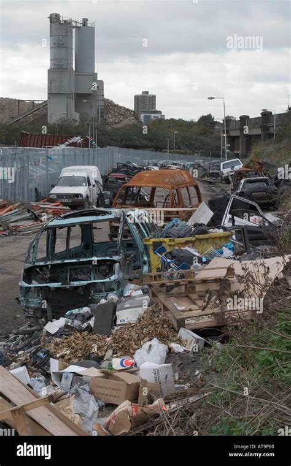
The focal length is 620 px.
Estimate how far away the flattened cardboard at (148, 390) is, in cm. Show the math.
Endpoints: (143, 379), (143, 405)
True size ≈ 26.2 cm
Size in the image = 405 − 379 = 26 px
Depth = focal length × true size ÷ size in the image = 620 × 26.2 ÷ 26 = 624.8 cm
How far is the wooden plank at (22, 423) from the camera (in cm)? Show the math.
Endpoints: (17, 407), (25, 435)
True size ≈ 24.5 cm
Size in the image = √((25 − 17)² + (435 − 407)²) = 29 px
Depth = focal length × true size ÷ size in the image = 620 × 24.5 ÷ 29 = 523.8 cm
